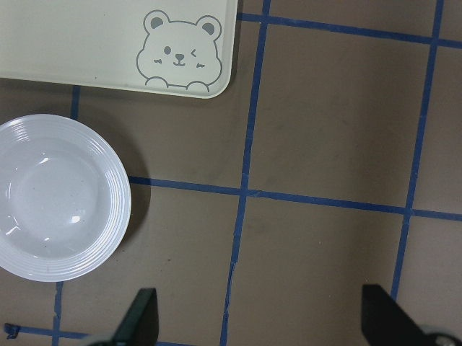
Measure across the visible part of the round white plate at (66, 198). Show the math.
Physical size ~ 21.7 cm
Edges: (65, 117), (65, 280)
Size in pixels = 280 - 117 = 163 px
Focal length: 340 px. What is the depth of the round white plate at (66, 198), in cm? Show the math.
Depth = focal length * physical size / size in pixels = 340 * 21.7 / 163 = 45.3 cm
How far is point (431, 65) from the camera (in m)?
0.461
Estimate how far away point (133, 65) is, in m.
0.454
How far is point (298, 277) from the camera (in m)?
0.486
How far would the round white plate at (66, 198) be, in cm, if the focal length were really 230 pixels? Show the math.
Depth = focal length * physical size / size in pixels = 230 * 21.7 / 163 = 30.6 cm
